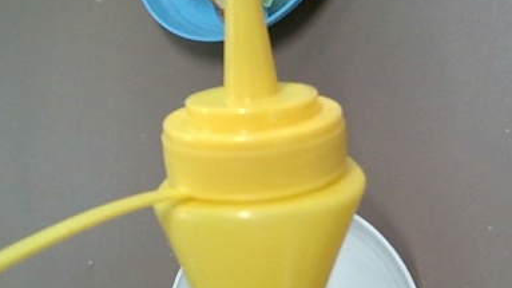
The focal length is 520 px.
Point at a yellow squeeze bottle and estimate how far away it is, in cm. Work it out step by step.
Position in the image: (270, 180)
Edge pixels: (174, 250), (363, 183)
Apparent span = √((363 - 174)² + (250 - 183)²) = 201 px
Physical span ≈ 4.0 cm
Distance from the camera = focal length · physical span / apparent span = 520 · 4.0 / 201 = 10.3 cm
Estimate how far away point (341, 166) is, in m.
0.11
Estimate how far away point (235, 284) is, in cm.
10.0
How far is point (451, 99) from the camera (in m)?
0.35
